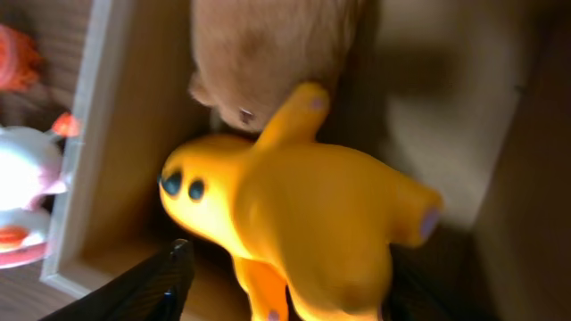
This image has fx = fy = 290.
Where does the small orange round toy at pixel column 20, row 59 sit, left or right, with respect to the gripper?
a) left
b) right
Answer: a
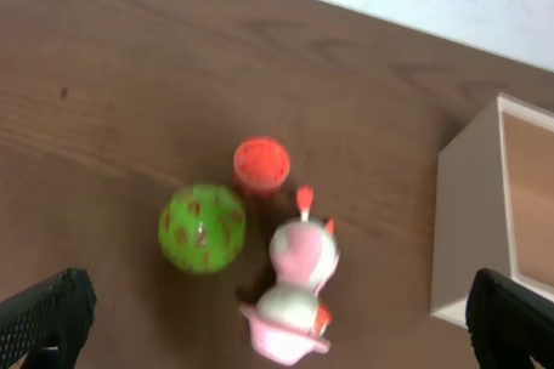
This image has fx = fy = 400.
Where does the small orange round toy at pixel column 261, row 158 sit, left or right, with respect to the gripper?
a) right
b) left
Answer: b
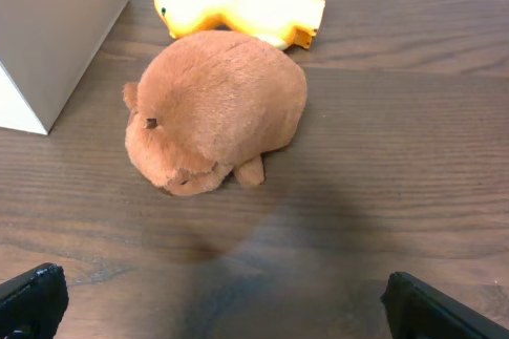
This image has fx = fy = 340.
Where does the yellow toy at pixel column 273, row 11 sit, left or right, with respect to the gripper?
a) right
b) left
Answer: a
